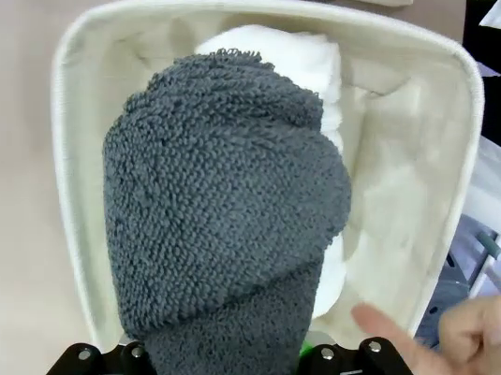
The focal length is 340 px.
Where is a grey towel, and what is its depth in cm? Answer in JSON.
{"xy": [223, 230], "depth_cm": 8.3}
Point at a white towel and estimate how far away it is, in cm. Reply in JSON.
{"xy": [299, 65], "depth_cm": 15.7}
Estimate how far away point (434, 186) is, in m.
0.194
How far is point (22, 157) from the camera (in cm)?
27.1
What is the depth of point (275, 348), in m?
0.097
